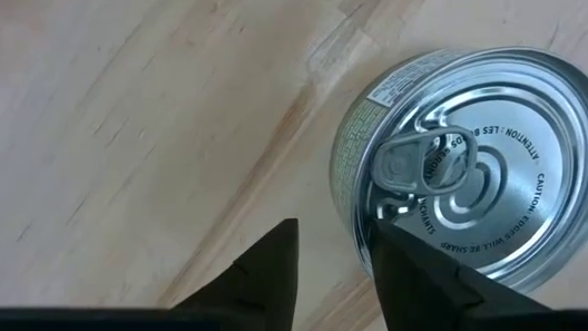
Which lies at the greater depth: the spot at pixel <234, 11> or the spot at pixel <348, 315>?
The spot at pixel <348, 315>.
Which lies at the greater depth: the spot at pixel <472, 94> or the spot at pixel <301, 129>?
The spot at pixel <301, 129>.
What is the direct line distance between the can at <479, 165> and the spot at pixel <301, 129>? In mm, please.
60 millimetres.
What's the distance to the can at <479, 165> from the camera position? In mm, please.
113 millimetres.
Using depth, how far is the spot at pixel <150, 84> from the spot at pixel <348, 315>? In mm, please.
120 millimetres.
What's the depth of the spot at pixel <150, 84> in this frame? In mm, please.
117 millimetres.
